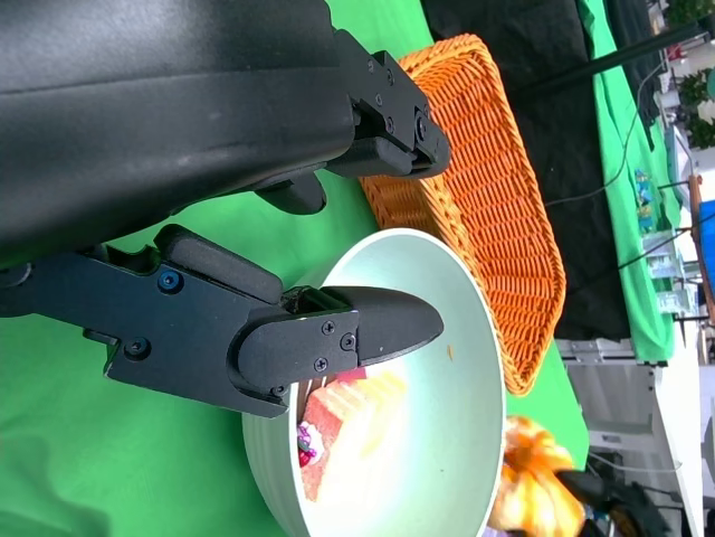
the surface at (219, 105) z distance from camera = 8 centimetres.
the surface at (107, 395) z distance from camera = 22 centimetres.
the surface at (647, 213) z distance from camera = 88 centimetres.
